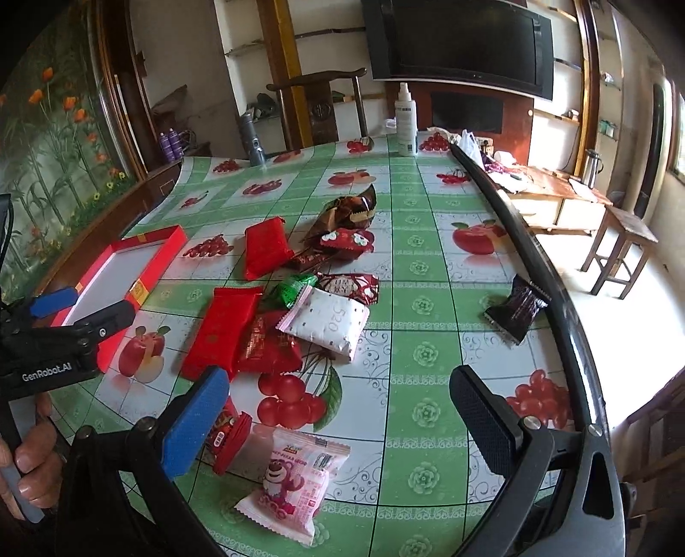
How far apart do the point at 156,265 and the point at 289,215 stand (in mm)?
219

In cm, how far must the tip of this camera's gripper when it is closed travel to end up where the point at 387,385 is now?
7.6

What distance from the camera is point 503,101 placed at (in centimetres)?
114.6

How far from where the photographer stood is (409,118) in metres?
0.461

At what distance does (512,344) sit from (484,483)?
0.118 metres

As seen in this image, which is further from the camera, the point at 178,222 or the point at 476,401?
the point at 178,222

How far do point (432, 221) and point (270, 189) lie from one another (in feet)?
1.072

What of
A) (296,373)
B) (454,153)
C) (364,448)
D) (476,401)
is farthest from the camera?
(454,153)

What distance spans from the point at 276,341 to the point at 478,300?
188mm

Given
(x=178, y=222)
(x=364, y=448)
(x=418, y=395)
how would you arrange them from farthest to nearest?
(x=178, y=222), (x=418, y=395), (x=364, y=448)

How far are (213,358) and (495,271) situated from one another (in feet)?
0.958

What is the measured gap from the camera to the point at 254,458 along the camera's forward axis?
15.7 cm

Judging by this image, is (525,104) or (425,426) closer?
(425,426)

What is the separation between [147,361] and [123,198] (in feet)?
4.436

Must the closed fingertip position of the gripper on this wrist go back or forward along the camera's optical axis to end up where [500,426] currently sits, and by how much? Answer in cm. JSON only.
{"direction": "back", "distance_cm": 6.6}

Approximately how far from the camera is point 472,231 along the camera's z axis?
304 mm

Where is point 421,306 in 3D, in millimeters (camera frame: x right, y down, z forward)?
(76, 15, 233)

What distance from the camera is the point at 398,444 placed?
15.3 centimetres

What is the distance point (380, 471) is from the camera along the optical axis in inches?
5.58

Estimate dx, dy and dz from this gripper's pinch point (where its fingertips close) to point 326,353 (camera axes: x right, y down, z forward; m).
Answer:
(-0.012, 0.016, 0.085)

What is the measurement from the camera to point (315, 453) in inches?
5.57

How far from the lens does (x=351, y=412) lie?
176 millimetres

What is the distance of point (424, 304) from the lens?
0.770 ft

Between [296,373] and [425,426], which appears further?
[296,373]

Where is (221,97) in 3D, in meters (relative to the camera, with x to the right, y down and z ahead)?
(-0.781, -1.282, 1.287)

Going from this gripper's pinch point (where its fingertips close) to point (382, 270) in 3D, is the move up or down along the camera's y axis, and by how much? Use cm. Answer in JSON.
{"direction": "up", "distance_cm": 5.7}

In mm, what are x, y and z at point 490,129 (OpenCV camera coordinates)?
(1017, -1076, 1313)
